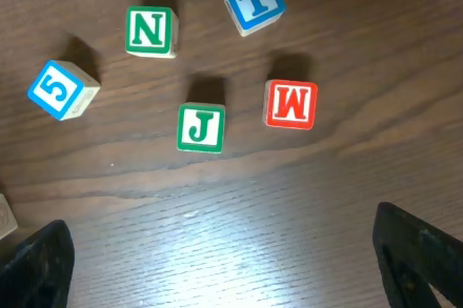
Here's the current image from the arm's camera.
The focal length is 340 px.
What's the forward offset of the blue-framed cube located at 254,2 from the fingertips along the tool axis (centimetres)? roughly 15.3 cm
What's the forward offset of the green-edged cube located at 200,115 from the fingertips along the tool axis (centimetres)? roughly 13.1 cm
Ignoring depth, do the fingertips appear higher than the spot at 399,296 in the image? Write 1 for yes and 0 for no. 1
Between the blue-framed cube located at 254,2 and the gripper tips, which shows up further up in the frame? the blue-framed cube located at 254,2
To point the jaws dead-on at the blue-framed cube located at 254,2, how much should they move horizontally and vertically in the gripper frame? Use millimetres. right 25 mm, then up 48 mm
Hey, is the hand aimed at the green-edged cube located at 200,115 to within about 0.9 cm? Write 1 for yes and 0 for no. 0
